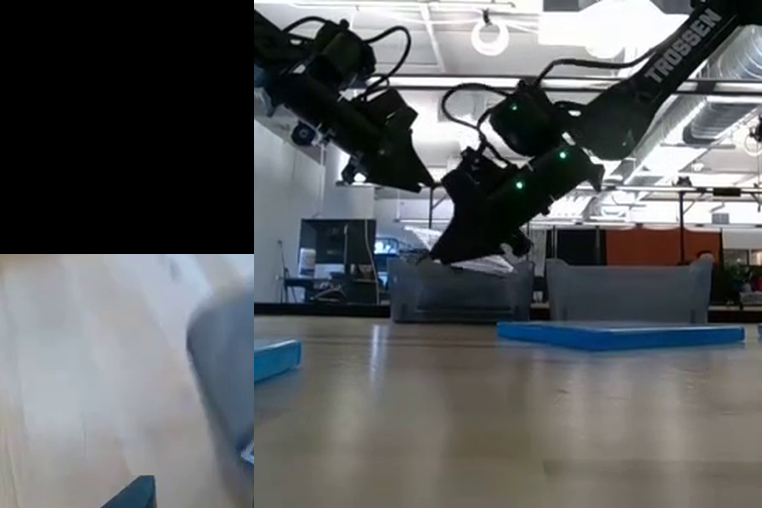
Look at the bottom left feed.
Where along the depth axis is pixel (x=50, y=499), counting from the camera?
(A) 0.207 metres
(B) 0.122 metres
A
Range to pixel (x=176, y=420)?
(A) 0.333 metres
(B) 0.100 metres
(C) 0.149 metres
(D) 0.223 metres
D
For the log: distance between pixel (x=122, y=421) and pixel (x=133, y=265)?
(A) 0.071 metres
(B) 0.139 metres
B
